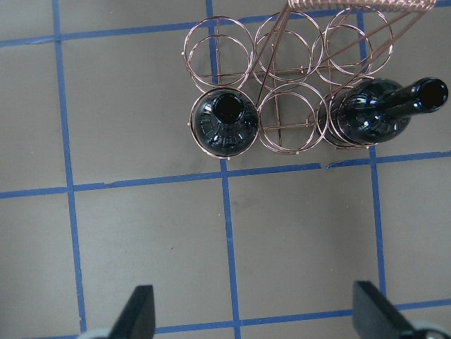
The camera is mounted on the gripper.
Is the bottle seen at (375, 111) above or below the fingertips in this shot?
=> The bottle seen at (375, 111) appears above the fingertips in the shot.
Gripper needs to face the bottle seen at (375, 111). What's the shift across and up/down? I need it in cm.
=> Slide 14.2 cm right and 10.2 cm up.
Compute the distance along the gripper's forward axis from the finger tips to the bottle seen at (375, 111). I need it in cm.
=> The bottle seen at (375, 111) is 18.9 cm ahead.
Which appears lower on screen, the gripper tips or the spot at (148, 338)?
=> The spot at (148, 338) is lower in the image.
